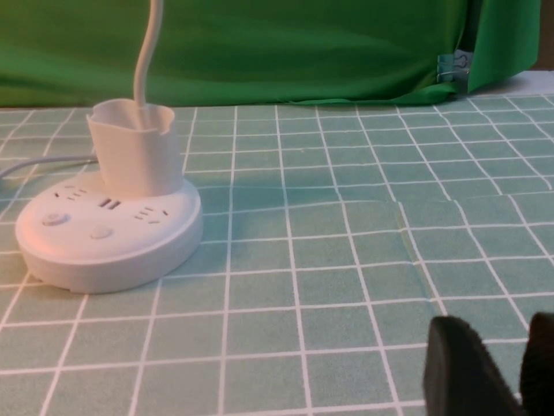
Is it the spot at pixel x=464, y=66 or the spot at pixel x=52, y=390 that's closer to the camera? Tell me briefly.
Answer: The spot at pixel x=52, y=390 sits closer.
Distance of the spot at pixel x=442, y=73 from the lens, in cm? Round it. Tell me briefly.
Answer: Somewhere near 64 centimetres.
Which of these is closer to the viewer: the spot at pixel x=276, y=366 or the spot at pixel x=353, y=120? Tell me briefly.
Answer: the spot at pixel x=276, y=366
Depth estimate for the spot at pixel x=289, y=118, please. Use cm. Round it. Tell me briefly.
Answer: Looks like 61 centimetres.
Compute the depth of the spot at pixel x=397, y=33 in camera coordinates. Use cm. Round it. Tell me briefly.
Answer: The camera is 61 centimetres from the spot at pixel x=397, y=33.
